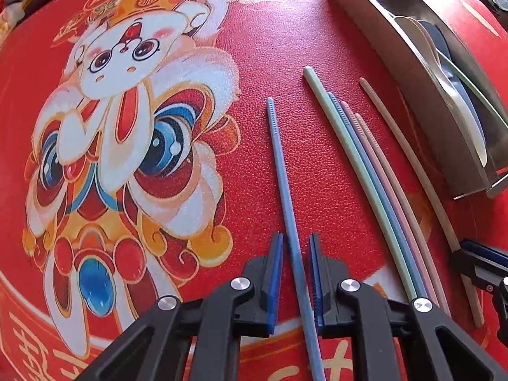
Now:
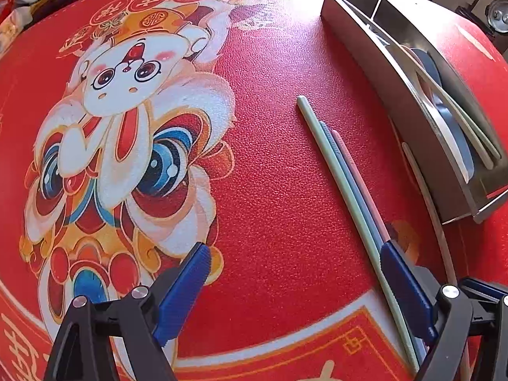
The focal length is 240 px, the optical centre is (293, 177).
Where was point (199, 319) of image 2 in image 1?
hidden
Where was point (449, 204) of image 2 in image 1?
[460, 178]
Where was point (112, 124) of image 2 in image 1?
[111, 105]
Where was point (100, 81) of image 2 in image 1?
[96, 64]
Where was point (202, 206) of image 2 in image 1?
[208, 184]
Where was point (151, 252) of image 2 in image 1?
[156, 235]
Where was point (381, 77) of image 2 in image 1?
[389, 48]
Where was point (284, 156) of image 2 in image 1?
[293, 128]
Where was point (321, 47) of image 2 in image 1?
[325, 18]
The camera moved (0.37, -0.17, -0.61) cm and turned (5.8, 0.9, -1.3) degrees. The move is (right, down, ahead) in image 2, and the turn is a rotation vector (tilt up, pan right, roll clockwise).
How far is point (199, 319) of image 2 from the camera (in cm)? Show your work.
In image 1: hidden, so can't triangulate
Depth by eye: about 11.3 cm
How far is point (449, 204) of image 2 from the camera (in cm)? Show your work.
In image 1: (460, 178)
Lens distortion: too large to triangulate
Depth by eye: about 14.7 cm
